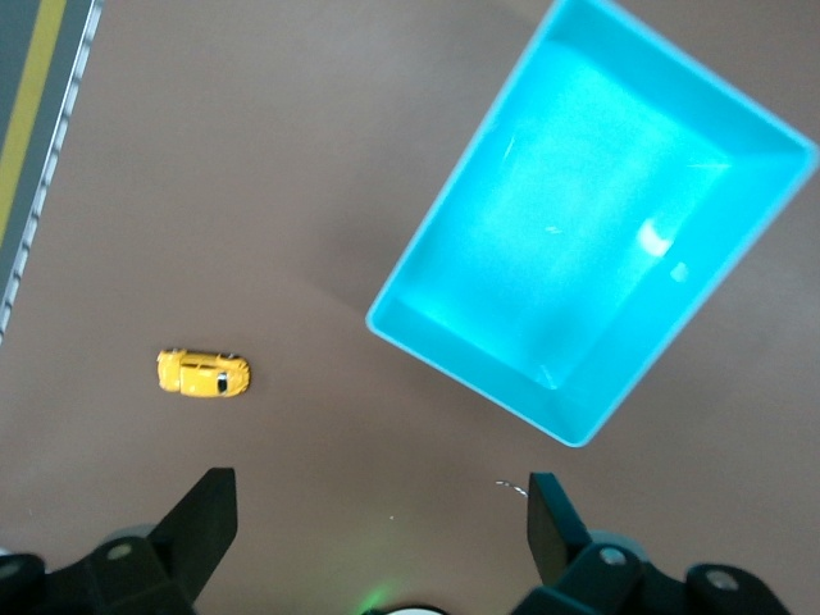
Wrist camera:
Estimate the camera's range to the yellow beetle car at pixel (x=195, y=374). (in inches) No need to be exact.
Its depth is about 22 inches.
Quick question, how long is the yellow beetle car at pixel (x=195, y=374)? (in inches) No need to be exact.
I'd guess 4 inches.
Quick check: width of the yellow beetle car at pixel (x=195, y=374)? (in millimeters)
I'd say 50 millimeters.
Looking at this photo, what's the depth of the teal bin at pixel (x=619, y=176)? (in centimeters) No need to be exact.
I'd estimate 50 centimeters.
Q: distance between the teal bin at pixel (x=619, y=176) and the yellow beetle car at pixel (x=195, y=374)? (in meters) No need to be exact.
~0.50 meters
